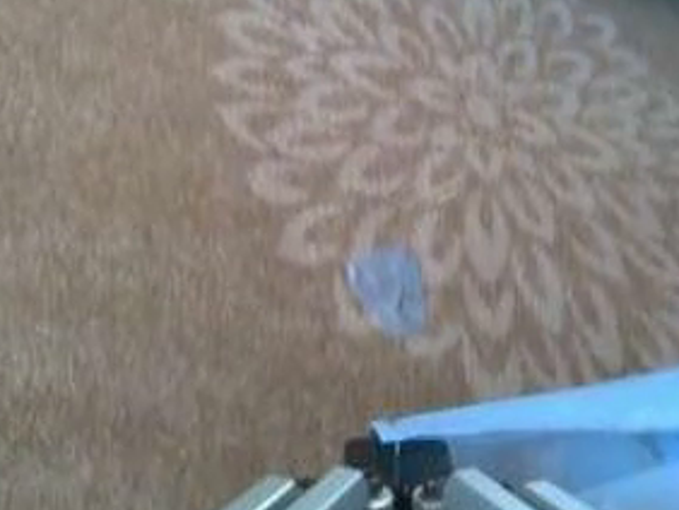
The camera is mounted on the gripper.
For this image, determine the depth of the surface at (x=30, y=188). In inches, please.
19.5
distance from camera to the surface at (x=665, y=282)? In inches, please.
23.9
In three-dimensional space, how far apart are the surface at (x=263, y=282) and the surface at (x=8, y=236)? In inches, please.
6.1
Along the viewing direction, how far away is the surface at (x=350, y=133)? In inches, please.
23.6
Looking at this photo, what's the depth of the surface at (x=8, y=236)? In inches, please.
18.6
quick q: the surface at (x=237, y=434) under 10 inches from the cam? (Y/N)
N.
